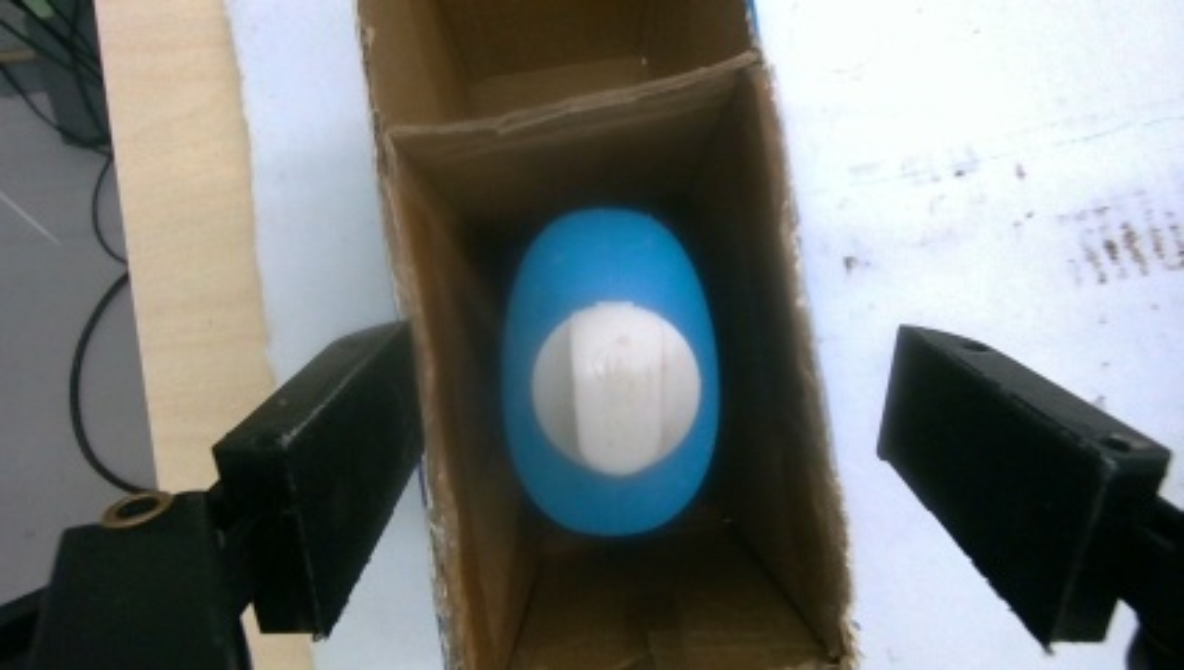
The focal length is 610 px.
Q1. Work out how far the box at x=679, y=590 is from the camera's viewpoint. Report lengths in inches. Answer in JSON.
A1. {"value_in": 8.0}

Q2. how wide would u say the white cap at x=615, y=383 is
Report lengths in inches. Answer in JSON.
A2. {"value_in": 1.3}

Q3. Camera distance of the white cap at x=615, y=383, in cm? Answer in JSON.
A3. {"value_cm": 10.9}

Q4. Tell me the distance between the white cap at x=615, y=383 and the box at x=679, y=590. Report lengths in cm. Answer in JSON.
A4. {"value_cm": 12.4}

